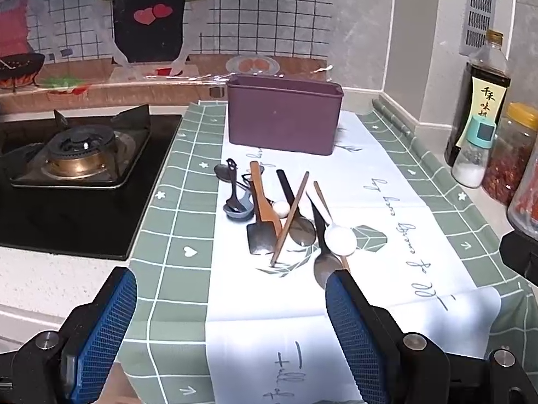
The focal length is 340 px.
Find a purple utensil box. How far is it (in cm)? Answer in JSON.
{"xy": [272, 113], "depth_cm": 53.6}
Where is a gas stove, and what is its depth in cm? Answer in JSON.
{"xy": [62, 185], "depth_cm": 45.2}
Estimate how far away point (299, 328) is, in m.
0.26
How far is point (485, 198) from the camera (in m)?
0.45
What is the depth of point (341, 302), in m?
0.10
